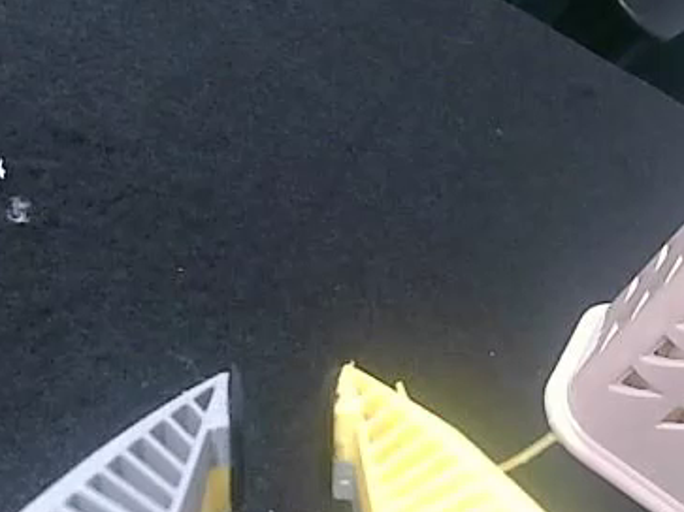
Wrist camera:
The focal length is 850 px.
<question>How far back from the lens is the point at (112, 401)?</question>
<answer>Approx. 218 mm</answer>
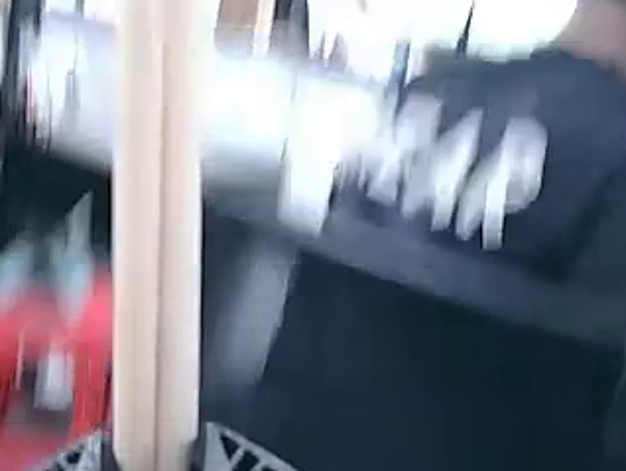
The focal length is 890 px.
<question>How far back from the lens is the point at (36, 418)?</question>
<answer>Approx. 1386 mm</answer>
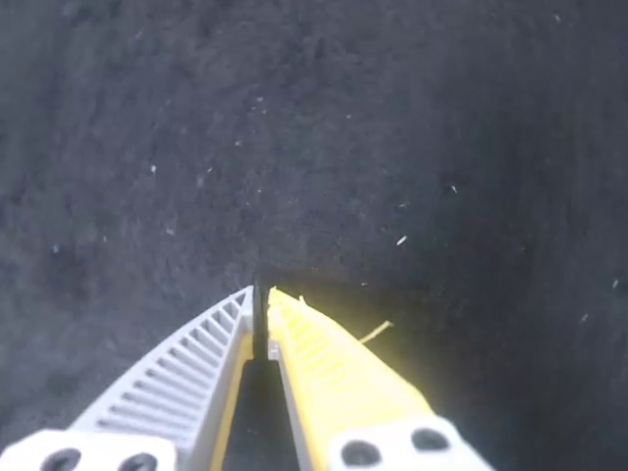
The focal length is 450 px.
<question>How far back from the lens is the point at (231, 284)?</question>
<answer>Approx. 135 mm</answer>
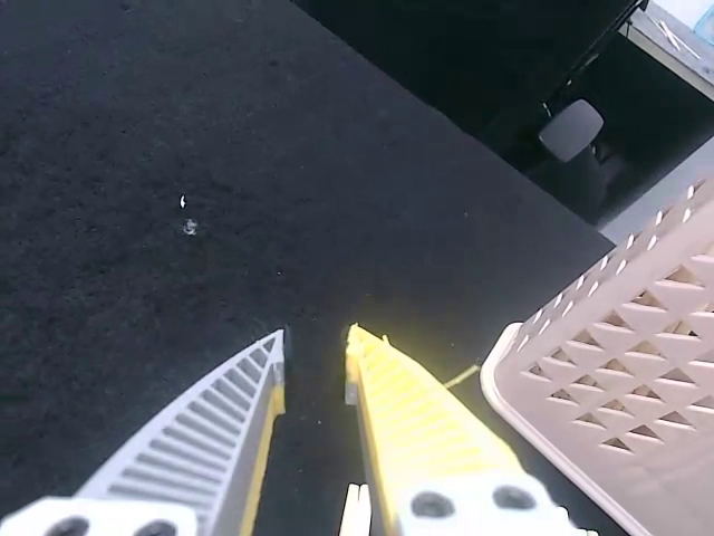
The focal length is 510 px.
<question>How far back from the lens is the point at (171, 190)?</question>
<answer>Approx. 258 mm</answer>
